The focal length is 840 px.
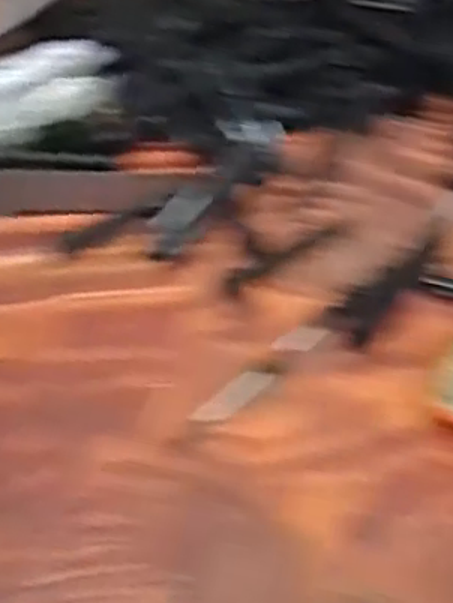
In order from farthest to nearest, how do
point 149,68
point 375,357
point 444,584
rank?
point 149,68 > point 375,357 > point 444,584

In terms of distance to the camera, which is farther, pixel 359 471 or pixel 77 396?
pixel 77 396

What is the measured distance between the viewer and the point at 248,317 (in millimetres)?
498

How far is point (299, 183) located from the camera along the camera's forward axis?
541 mm

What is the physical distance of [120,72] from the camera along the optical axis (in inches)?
23.90

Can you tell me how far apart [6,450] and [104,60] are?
0.290 meters

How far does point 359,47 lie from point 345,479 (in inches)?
12.35

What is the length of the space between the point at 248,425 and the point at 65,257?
0.168 meters

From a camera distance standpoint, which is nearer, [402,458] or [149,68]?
[402,458]

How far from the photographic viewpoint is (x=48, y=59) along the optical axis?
619 mm

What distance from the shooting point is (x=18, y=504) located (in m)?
0.466

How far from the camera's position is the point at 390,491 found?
42.1 centimetres

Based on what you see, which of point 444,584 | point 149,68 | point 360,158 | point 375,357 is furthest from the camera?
point 149,68

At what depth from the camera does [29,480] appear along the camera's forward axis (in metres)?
0.470

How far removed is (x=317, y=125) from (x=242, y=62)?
7.8cm

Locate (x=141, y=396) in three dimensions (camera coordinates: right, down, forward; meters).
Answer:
(-0.046, 0.052, 0.482)

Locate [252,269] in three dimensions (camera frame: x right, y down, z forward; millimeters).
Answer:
(17, -20, 516)

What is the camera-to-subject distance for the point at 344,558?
0.408 meters

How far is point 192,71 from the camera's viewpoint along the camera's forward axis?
0.592m

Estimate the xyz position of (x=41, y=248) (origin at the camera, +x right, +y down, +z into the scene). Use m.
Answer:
(-0.114, -0.035, 0.543)

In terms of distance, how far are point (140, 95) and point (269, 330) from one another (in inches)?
8.42

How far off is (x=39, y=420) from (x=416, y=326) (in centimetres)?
21.3

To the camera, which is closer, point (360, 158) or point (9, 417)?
point (9, 417)
